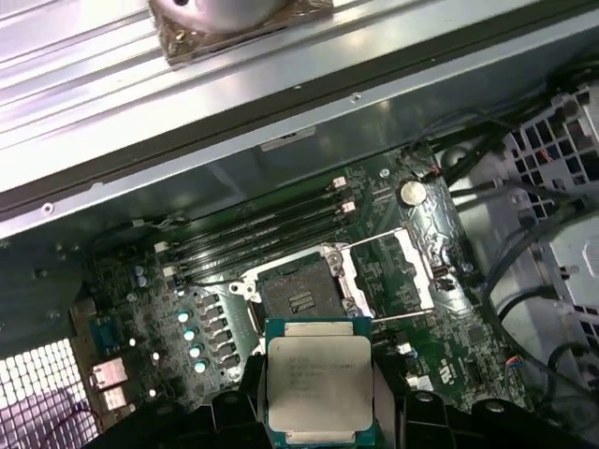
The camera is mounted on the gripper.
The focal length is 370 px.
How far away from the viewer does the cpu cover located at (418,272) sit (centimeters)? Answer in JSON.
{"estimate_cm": 25.3}
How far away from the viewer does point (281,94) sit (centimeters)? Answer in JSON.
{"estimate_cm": 15.6}
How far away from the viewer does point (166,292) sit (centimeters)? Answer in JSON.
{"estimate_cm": 30.0}
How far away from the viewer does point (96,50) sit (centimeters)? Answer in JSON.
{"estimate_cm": 34.3}
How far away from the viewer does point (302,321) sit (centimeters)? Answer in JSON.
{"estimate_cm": 15.9}
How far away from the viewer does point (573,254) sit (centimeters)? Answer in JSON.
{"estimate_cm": 21.5}
